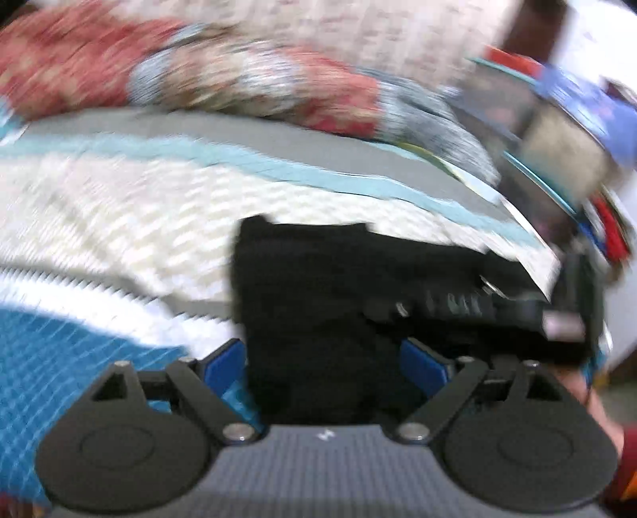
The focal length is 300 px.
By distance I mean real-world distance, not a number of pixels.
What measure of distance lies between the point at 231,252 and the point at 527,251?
678 millimetres

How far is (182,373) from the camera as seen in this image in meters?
0.083

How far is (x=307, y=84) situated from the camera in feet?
2.049

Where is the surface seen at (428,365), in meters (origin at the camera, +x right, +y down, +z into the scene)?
(0.042, 0.038, 0.114)

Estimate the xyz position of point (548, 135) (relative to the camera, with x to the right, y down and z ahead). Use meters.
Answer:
(0.772, -0.480, 0.733)

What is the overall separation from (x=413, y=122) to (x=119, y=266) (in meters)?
0.855

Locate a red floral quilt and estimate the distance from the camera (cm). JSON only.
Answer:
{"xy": [199, 68], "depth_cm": 52.2}

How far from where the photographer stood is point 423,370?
11.8cm

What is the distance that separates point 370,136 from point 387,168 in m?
0.180

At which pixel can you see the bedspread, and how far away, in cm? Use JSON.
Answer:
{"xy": [120, 207], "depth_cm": 27.0}

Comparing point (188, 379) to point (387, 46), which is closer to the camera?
point (188, 379)

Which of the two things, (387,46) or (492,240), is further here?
(387,46)

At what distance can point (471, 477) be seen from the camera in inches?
1.63

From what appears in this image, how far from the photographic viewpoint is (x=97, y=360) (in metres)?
0.153

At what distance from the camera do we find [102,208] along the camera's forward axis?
0.260 metres

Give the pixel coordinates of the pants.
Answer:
(319, 287)

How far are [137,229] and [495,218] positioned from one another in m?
0.786

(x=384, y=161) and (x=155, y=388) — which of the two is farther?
(x=384, y=161)

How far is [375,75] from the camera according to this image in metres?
0.865

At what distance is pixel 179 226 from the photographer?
0.969ft
